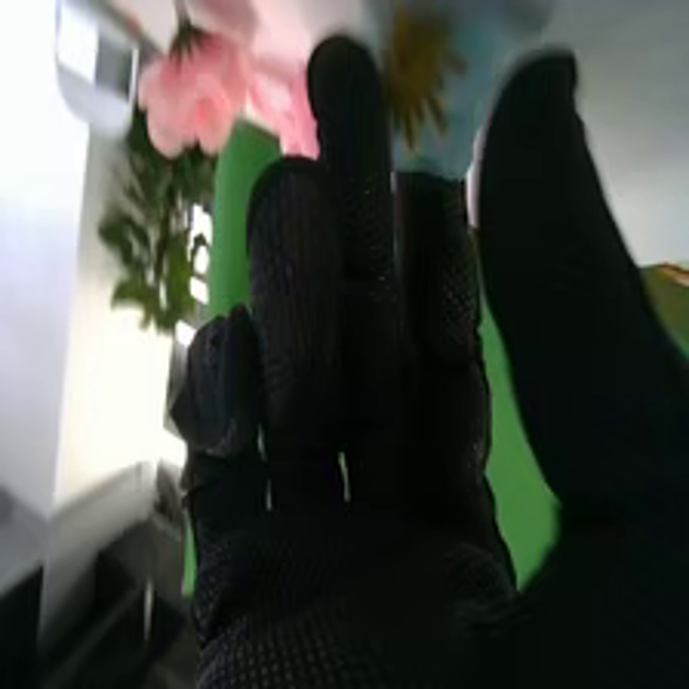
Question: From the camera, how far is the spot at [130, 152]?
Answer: Approximately 89.7 inches.

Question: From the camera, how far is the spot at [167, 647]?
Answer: Approximately 91.3 inches.

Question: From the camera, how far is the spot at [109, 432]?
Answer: Approximately 101.6 inches.

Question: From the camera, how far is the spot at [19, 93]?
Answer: Approximately 82.8 inches.

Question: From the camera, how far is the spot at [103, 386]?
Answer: Approximately 96.5 inches.

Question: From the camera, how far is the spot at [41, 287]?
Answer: Approximately 85.9 inches.

